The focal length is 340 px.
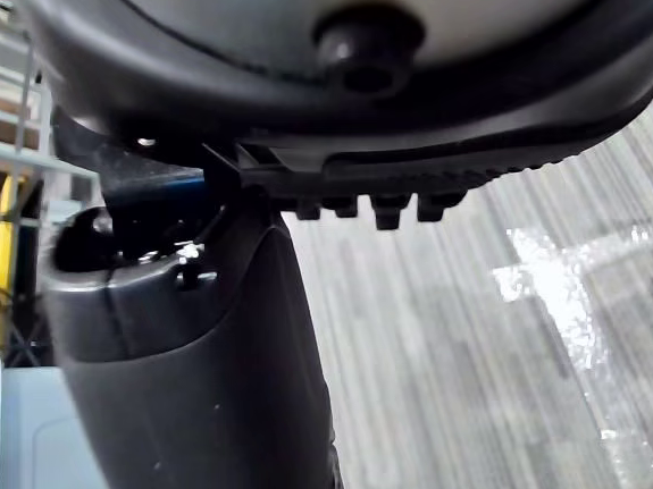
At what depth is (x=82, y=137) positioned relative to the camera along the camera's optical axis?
0.202 feet

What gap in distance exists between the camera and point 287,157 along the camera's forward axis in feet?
0.206

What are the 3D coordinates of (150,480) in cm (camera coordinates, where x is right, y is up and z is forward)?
(-3.3, -4.5, 6.6)

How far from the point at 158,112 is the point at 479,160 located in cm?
5.8

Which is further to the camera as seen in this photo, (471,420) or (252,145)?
(471,420)

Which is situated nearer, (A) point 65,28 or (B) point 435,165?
(A) point 65,28

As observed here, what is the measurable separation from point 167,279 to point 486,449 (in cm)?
76.5

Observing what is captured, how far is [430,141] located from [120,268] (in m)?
0.056

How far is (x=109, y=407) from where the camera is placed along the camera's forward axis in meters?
0.060

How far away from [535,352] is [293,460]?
0.678 meters

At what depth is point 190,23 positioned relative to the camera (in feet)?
0.148

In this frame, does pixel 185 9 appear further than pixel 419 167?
No

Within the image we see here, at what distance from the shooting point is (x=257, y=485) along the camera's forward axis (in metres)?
0.072

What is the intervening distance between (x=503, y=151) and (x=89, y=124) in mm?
74

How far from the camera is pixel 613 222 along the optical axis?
0.580 metres

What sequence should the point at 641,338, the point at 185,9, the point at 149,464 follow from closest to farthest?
the point at 185,9 → the point at 149,464 → the point at 641,338

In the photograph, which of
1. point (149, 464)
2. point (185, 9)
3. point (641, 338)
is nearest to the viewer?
point (185, 9)

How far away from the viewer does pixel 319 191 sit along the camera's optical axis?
0.250 ft

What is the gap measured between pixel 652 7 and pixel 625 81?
11 millimetres

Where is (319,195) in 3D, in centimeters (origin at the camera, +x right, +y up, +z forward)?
(-0.2, 1.1, 7.9)

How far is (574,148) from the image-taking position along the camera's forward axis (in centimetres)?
6.7

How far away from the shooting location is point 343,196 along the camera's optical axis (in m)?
0.080

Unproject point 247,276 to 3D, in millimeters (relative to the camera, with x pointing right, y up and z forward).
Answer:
(-15, -6, 63)
